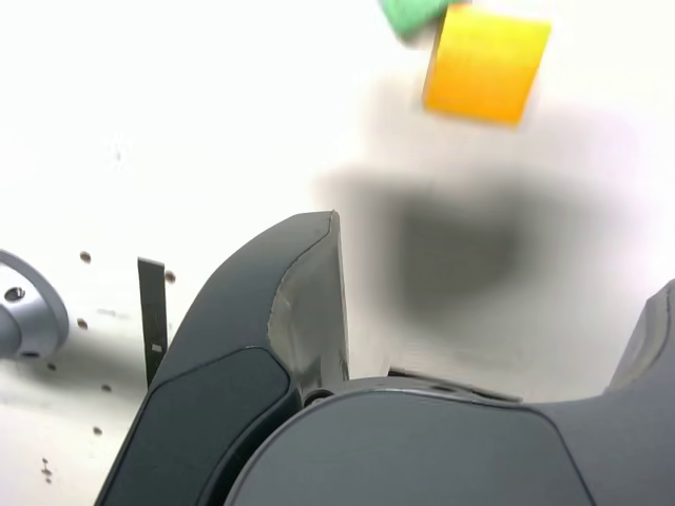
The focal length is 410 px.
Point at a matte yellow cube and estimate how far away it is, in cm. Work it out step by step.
Location: (486, 58)
Opposite edges: (432, 55), (534, 75)
Size in the image = sqrt((534 - 432)**2 + (75 - 55)**2) = 104 px
Actual size ~ 4.2 cm
Distance from the camera = focal length * actual size / size in the image = 410 * 4.2 / 104 = 16.6 cm
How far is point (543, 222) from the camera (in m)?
0.230
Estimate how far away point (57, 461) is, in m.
0.427
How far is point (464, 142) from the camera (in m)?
0.217
